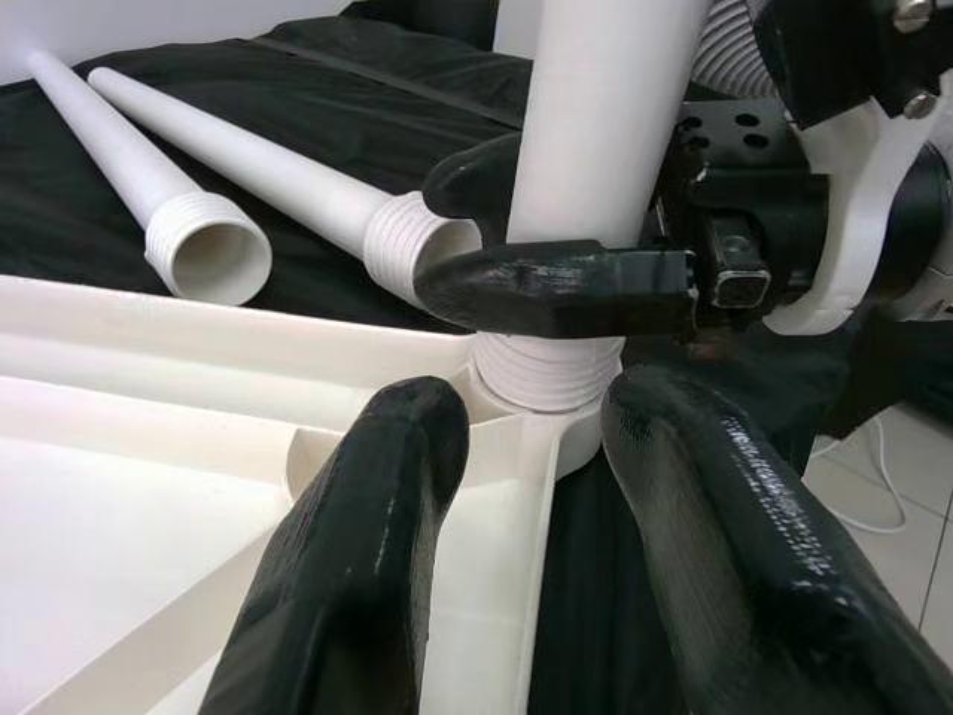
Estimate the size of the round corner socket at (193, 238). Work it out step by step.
Real size ~ 6.6 cm
Endpoints: (161, 206), (252, 296)
Size in the image = sqrt((252 - 161)**2 + (296 - 206)**2) = 128 px
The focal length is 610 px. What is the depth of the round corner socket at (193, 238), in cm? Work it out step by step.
Distance from the camera = focal length * real size / size in the image = 610 * 6.6 / 128 = 31.5 cm
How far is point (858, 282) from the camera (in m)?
0.146
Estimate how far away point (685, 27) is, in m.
0.130
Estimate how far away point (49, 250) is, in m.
0.343
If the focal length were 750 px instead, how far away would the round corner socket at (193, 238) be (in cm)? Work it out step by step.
Distance from the camera = focal length * real size / size in the image = 750 * 6.6 / 128 = 38.7 cm
